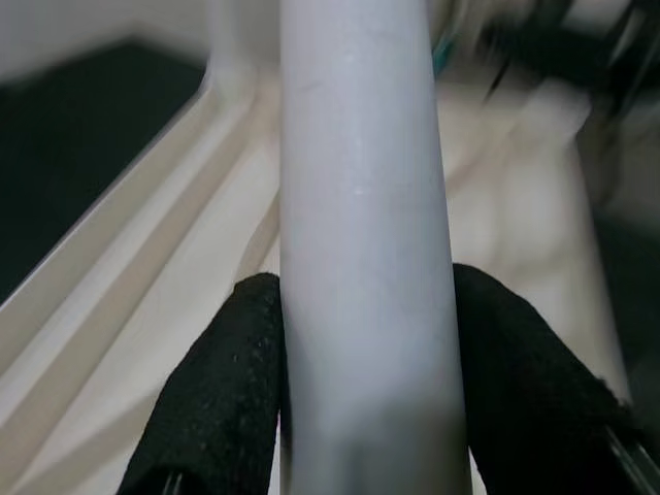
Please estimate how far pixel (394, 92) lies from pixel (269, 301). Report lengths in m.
0.050

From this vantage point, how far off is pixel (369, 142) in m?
0.083

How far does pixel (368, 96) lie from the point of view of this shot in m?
0.086

